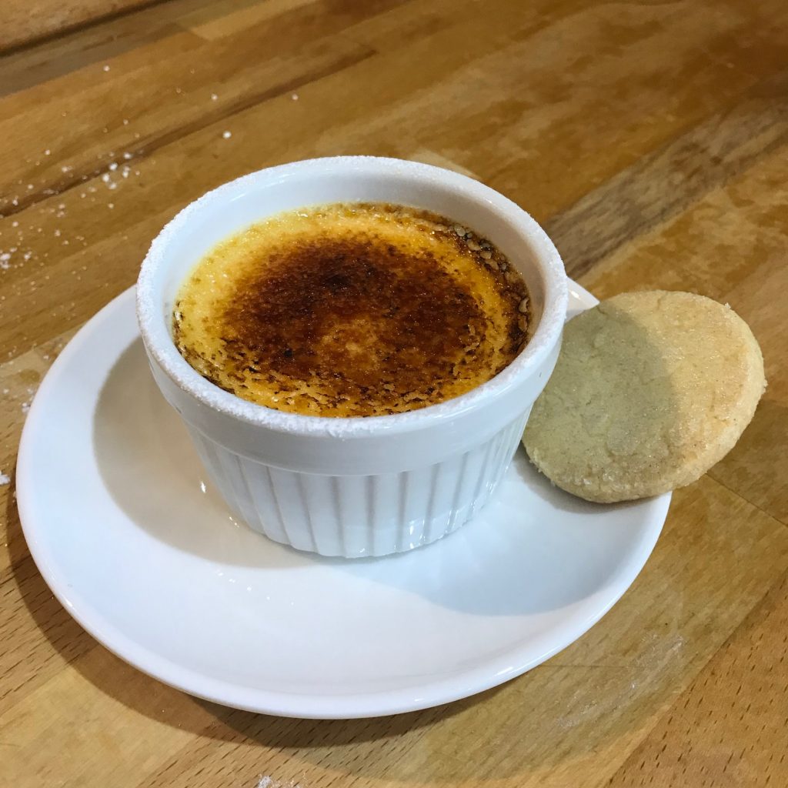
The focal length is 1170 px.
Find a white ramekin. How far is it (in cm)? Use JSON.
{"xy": [355, 452], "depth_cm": 22.4}
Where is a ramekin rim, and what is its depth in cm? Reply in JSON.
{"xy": [354, 424], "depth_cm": 22.1}
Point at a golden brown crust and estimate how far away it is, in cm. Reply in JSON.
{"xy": [352, 313], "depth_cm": 26.7}
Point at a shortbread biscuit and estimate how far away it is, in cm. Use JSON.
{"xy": [644, 395], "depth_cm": 25.8}
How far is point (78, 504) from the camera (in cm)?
25.5
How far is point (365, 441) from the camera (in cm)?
22.2
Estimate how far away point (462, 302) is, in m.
0.272
